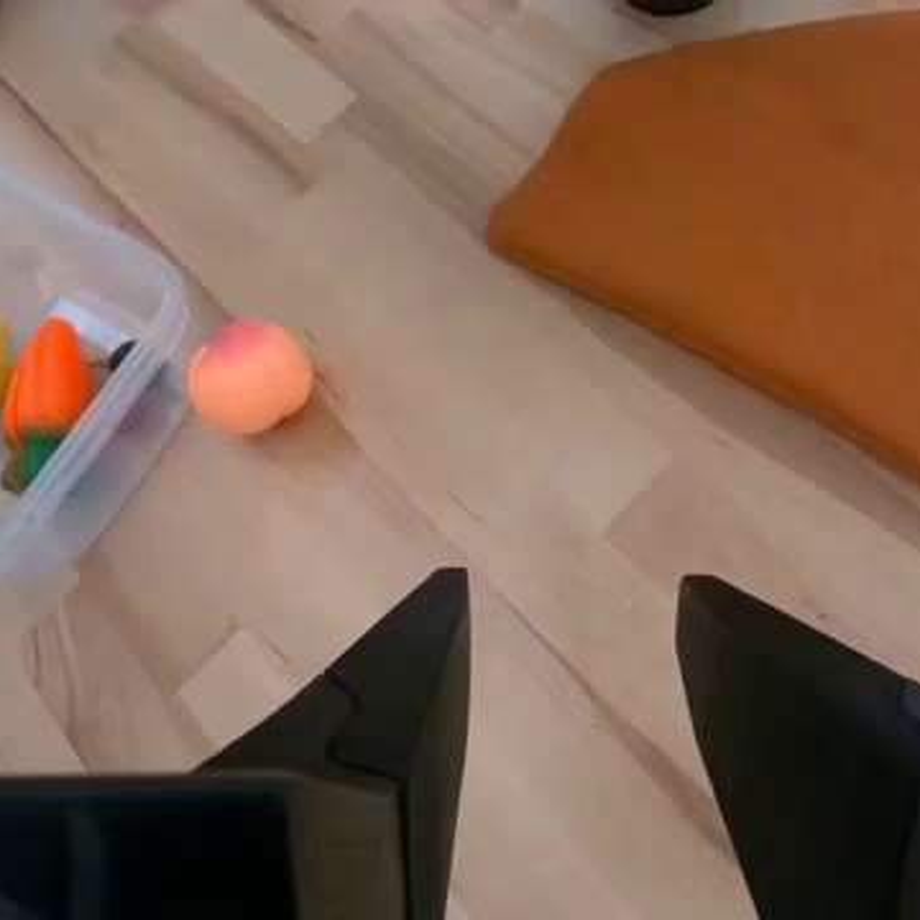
Q1. A mislabeled point sits on the peach-pink ball although it was supposed to mark the orange carrot. Is the mistake an offset to the left or right?
(1) left (2) right
A1. 2

Q2. Which direction, right or left, is a sideways-moving arm going if it passes over the peach-pink ball before the orange carrot?
(1) right (2) left
A2. 2

